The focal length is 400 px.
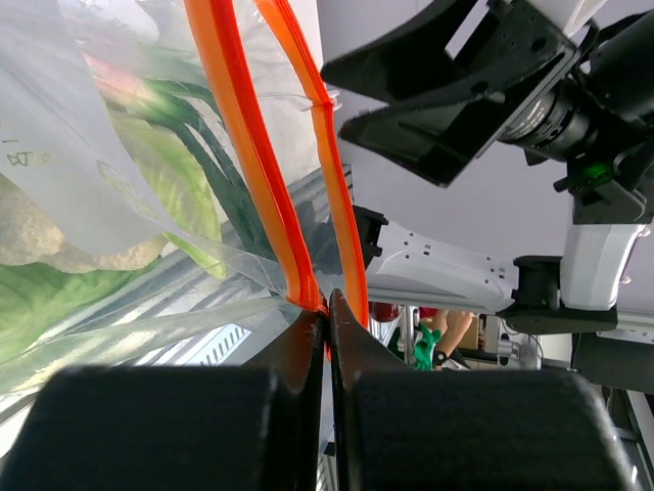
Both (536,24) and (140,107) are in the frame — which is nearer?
(536,24)

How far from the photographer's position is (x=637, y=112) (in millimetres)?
250

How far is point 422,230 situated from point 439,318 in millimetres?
807

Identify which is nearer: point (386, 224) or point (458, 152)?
point (458, 152)

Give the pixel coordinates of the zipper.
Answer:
(255, 184)

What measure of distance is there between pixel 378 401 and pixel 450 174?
23.3 centimetres

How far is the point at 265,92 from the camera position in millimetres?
521

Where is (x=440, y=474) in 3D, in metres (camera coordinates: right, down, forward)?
(0.008, 0.017, 0.029)

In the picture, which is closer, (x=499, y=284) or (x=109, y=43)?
(x=109, y=43)

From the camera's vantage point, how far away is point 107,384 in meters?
0.035

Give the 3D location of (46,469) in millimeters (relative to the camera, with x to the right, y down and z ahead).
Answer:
(-21, 17, 30)

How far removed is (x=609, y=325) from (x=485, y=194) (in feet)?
1.139

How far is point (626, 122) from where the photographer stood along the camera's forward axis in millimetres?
270

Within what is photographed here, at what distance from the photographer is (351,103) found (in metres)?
0.771

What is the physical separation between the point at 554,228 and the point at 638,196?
1.514 ft

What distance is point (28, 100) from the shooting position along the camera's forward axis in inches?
10.72

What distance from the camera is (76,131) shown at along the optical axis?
11.96 inches

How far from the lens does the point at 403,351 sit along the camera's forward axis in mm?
1446
